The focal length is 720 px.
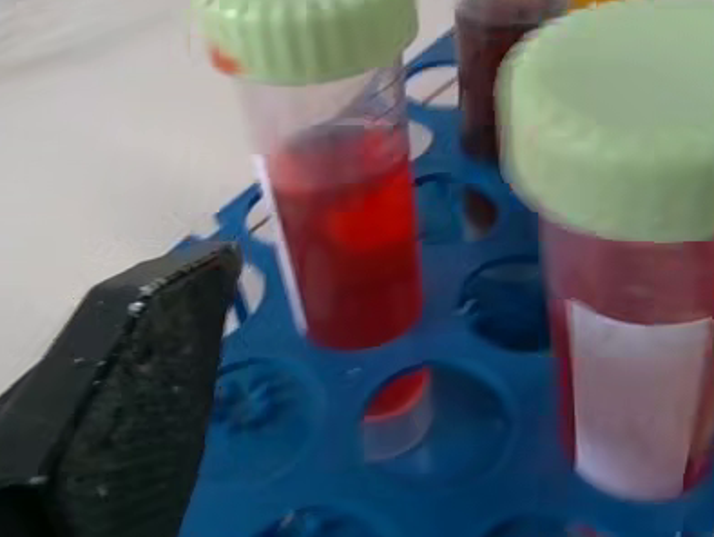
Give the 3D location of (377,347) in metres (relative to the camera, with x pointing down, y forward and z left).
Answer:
(0.015, 0.140, -0.004)

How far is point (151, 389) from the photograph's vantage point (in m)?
0.074

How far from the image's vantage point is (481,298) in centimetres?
14.5

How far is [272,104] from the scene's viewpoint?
11.0 centimetres

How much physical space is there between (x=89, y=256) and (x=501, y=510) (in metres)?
0.174

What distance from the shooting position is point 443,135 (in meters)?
0.184

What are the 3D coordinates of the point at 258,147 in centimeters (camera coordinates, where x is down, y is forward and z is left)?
(-2.0, 12.1, 1.6)

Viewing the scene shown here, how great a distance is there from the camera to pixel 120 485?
68 mm

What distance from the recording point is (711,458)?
110 millimetres

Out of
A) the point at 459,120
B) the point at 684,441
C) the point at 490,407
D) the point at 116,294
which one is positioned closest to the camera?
the point at 116,294

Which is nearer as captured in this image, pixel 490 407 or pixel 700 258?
pixel 700 258

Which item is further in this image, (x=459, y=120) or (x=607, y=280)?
(x=459, y=120)

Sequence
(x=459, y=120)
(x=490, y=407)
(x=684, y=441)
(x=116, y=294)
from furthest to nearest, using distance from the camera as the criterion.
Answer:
(x=459, y=120), (x=490, y=407), (x=684, y=441), (x=116, y=294)

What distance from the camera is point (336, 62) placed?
0.335 feet

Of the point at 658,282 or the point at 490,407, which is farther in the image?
the point at 490,407

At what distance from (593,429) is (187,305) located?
0.193 ft

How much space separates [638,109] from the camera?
0.224ft

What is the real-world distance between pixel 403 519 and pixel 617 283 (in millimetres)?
54

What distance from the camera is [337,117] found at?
4.35 inches

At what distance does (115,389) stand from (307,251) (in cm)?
6.5

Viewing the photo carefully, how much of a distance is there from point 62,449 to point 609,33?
0.070 m

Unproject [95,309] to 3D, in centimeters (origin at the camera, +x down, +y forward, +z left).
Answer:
(0.4, 7.4, 2.6)

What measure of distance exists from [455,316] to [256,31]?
0.069m
